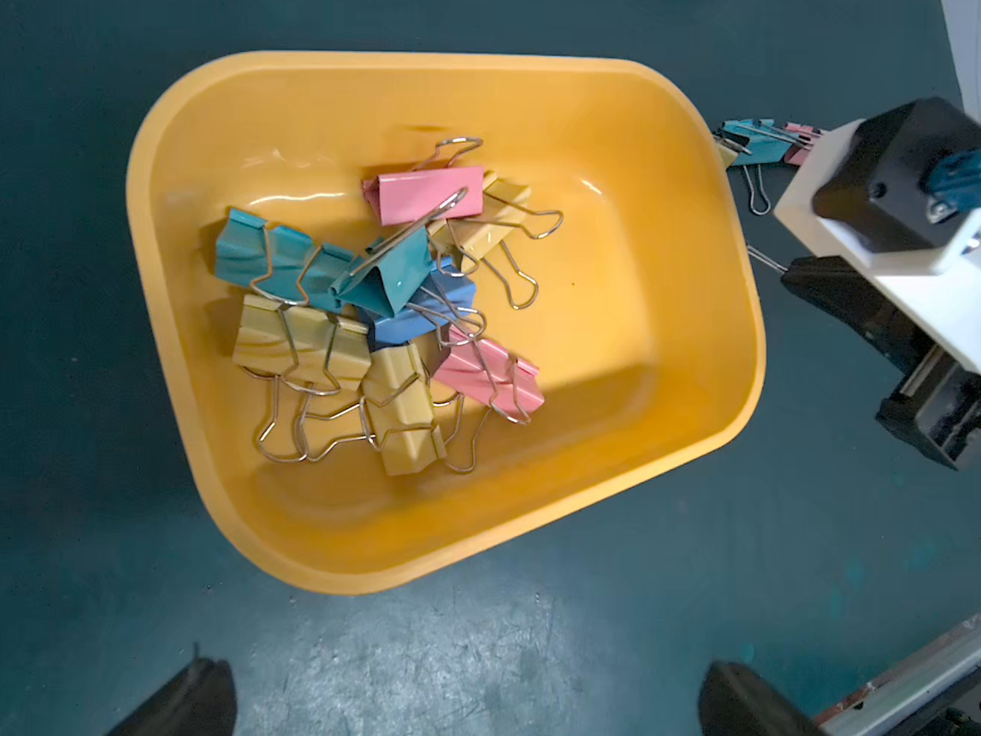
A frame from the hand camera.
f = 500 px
Lengthwise, the yellow clip seen at (409, 439) comes in at around 5.0 centimetres.
The span of the yellow clip seen at (409, 439) from edge to edge is 2.8 centimetres.
The teal binder clip seen at (270, 258) measures 3.0 centimetres across.
